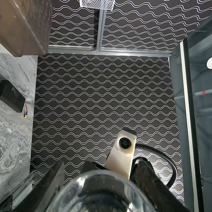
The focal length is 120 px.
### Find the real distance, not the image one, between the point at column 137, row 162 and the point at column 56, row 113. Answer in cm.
74.4 cm.

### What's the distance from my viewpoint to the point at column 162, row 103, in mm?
837 mm.

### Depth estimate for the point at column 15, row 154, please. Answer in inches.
21.1 in.

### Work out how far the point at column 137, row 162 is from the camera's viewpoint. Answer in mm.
90 mm.

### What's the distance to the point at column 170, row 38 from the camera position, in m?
0.752 m.

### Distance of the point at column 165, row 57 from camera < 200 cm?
Yes.

